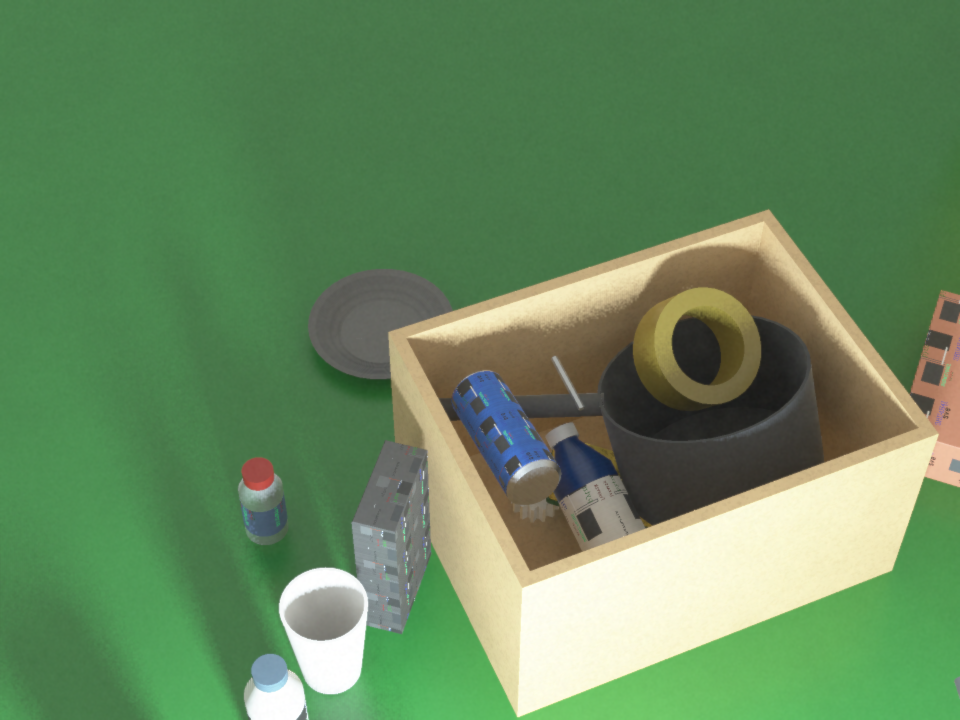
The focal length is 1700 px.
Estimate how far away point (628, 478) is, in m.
1.597
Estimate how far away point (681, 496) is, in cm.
155.3
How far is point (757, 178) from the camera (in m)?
2.009
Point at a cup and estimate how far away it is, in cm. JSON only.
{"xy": [325, 618], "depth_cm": 157.7}
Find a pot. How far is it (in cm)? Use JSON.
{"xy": [703, 464], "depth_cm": 152.1}
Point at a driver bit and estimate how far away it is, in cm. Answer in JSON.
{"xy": [568, 383], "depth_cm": 160.5}
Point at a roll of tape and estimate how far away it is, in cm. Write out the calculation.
Location: (728, 334)
Edge pixels: (636, 369), (756, 329)
Span in pixels = √((756 − 636)² + (369 − 329)²) = 126 px
True span ≈ 12.1 cm
Distance = focal length × true span ÷ span in pixels = 1700 × 12.1 ÷ 126 = 163.3 cm
